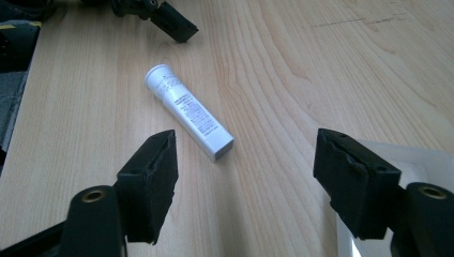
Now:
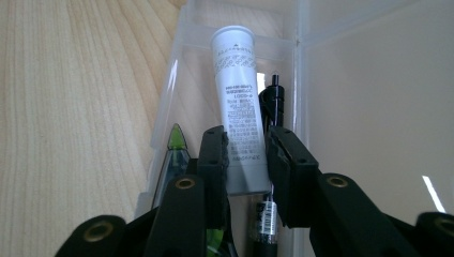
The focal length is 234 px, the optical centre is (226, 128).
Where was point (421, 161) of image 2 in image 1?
out of view
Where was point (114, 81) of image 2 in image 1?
[284, 239]
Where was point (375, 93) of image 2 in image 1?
out of view
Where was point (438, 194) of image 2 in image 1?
out of view
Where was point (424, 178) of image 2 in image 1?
out of view
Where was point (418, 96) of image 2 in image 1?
out of view
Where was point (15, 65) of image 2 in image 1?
[201, 220]
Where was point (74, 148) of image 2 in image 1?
out of view
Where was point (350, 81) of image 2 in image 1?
out of view
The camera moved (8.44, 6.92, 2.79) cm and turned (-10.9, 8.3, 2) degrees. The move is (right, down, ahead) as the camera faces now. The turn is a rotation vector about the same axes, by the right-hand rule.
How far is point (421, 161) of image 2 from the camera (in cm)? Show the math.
Same point in image 1: out of view, so can't triangulate
Depth ≈ 14.7 cm
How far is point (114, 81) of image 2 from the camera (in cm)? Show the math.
Same point in image 1: (284, 239)
Lens distortion: small
With the camera's turn undone = (284, 239) rotated by (10.9, -8.3, -2) degrees = (249, 185)
Shift in x = 249 − 114 = 135 px
Pixels from centre = 249 − 226 = 23 px
Depth = (focal length × move right − pixels from centre × move ahead) ÷ shift = (234 × 8.44 − 23 × 2.79) ÷ 135 = (1974.96 − 64.17) ÷ 135 = 1910.79 ÷ 135 = 14.2 cm
